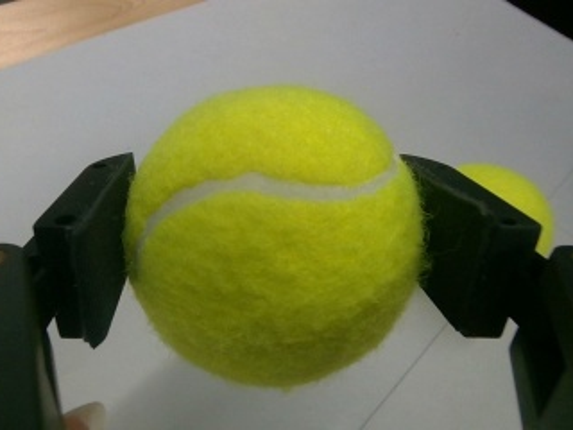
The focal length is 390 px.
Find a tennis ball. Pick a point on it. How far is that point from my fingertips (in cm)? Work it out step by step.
Where the fingertips would meet: pixel (256, 198), depth ≈ 10.8 cm
Tennis ball: pixel (273, 232), depth ≈ 7.4 cm
Forward = object depth - fingertip depth = 7.4 - 10.8 = -3.4 cm
Right of the fingertips ≈ 0.2 cm
Down from the fingertips ≈ 0.8 cm
Distance = √(forward² + right² + down²) = √((-3.4)² + 0.2² + 0.8²) = 3.5 cm
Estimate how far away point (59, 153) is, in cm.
22.0
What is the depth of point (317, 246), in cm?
7.4
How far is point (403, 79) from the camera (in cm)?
31.7
